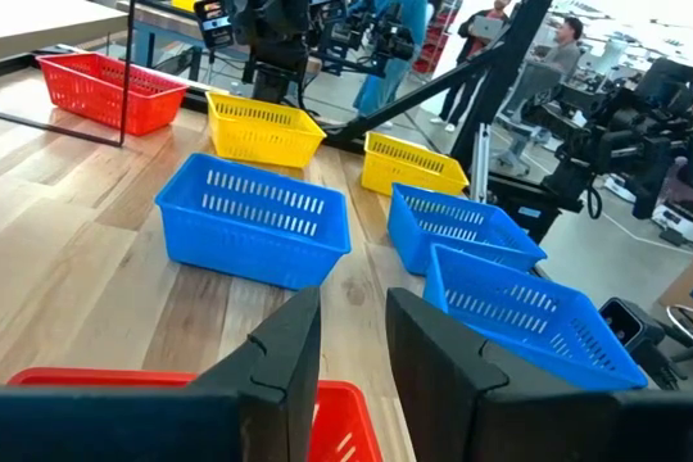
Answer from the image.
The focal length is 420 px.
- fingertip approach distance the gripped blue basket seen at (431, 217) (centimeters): 41.2
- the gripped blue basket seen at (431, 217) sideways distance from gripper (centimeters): 12.8 to the right
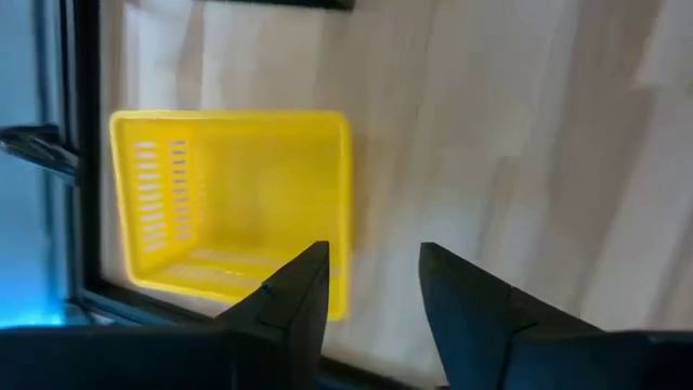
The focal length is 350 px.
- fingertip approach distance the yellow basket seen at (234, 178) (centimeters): 15.6
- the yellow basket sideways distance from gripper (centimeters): 9.7 to the left
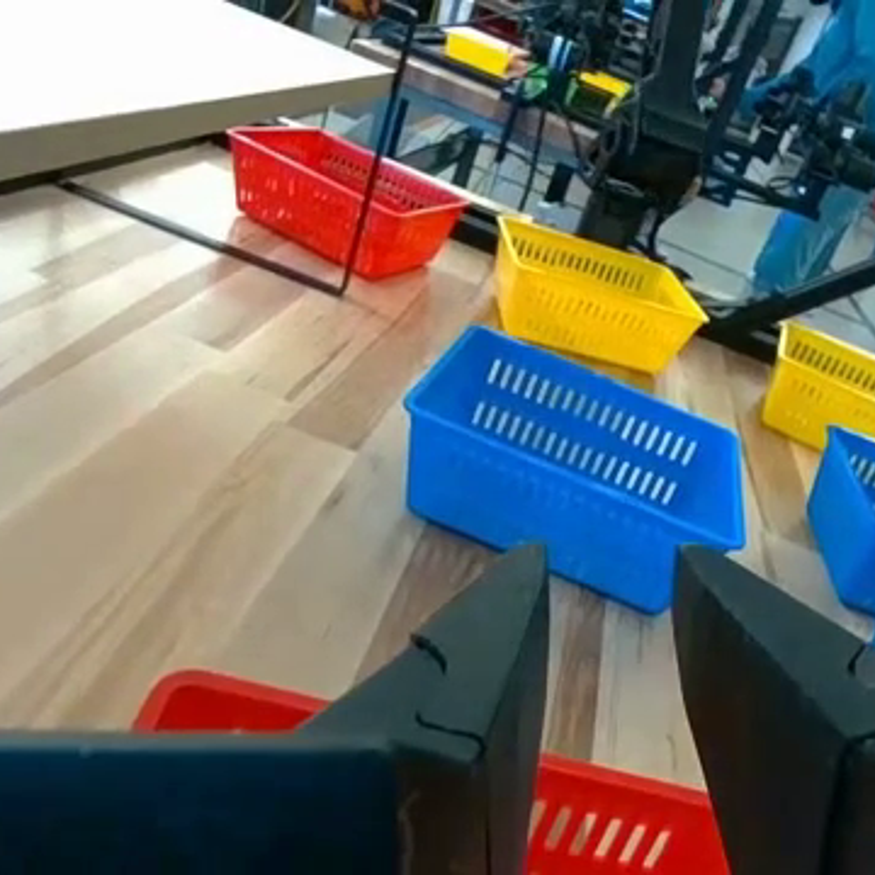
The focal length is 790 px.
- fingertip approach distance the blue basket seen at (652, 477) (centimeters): 30.8
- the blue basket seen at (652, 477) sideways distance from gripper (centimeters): 4.4 to the right
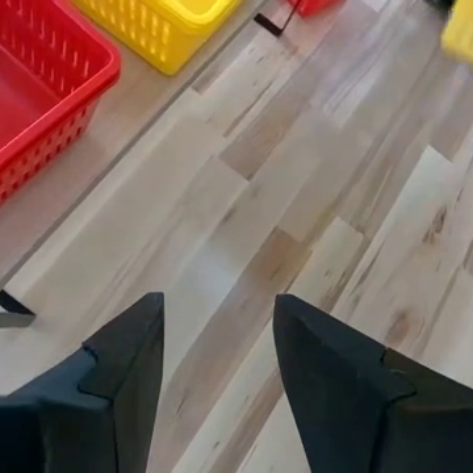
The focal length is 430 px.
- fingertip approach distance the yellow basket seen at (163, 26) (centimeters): 14.8
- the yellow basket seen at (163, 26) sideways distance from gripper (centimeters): 2.4 to the left
